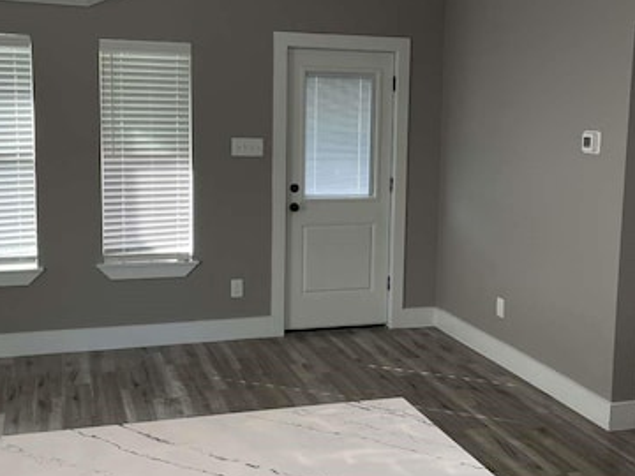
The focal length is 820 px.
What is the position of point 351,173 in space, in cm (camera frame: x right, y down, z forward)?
(24, -45, 567)

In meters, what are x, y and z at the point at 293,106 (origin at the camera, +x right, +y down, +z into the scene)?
(-0.16, -0.88, 5.45)

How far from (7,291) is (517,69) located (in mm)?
3379

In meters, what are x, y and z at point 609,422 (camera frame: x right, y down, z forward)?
(1.47, 0.93, 4.10)

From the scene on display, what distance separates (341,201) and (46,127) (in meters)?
1.97

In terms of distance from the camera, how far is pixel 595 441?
396cm

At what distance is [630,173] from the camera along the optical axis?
3.94m

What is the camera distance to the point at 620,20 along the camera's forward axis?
394cm

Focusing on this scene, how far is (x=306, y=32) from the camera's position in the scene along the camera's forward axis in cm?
535

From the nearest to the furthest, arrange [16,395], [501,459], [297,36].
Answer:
[501,459]
[16,395]
[297,36]

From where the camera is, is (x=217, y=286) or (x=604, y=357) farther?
(x=217, y=286)

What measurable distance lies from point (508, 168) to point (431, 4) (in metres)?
1.40

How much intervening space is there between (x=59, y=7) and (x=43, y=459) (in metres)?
3.86

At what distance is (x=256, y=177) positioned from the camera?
5.43 meters

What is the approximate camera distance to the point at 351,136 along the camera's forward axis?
562cm

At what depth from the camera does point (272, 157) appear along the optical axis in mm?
5426

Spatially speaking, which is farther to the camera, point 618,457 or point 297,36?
point 297,36

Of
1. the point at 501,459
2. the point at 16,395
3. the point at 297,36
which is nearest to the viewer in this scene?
the point at 501,459

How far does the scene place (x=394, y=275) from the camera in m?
5.82

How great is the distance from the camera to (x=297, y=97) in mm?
5446

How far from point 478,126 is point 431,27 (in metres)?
0.85

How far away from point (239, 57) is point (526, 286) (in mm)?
2313
